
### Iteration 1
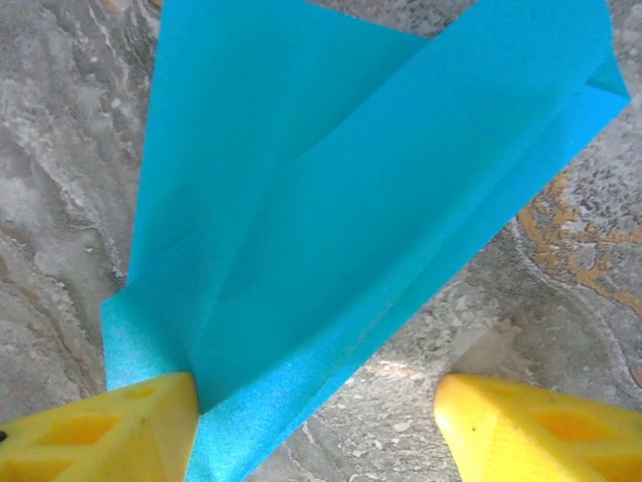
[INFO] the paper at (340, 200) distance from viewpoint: 2.9 inches.
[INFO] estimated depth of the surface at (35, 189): 3.3 inches.

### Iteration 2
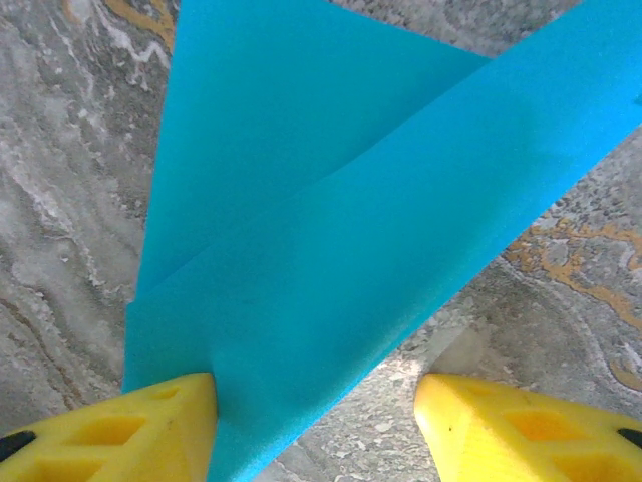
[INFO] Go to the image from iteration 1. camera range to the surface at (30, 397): 4.0 inches.
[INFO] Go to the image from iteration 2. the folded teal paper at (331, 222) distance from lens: 3.0 inches.
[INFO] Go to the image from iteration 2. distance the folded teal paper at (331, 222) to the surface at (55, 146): 2.3 inches.
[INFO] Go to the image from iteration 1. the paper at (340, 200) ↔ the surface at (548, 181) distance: 1.5 inches.
